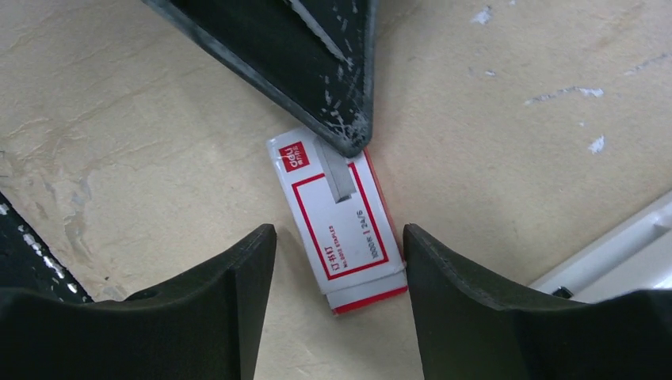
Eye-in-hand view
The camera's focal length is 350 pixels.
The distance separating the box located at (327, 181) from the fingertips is two centimetres.
